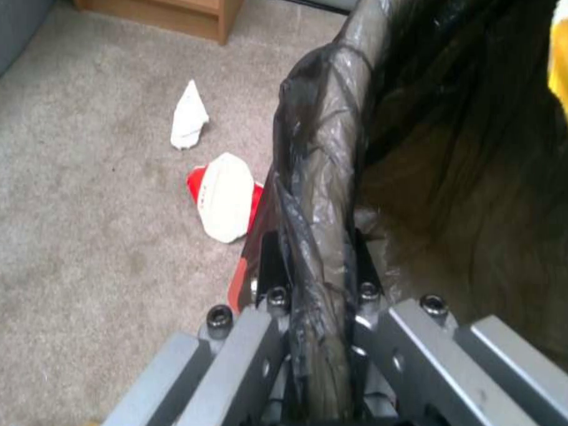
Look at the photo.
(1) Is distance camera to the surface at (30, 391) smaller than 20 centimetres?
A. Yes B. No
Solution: B. No
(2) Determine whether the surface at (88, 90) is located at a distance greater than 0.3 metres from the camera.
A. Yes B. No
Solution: A. Yes
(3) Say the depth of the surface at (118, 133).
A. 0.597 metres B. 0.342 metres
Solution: A. 0.597 metres
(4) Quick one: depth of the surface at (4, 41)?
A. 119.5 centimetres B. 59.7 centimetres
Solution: B. 59.7 centimetres
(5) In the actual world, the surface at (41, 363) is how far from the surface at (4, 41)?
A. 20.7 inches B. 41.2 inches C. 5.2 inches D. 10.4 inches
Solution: A. 20.7 inches
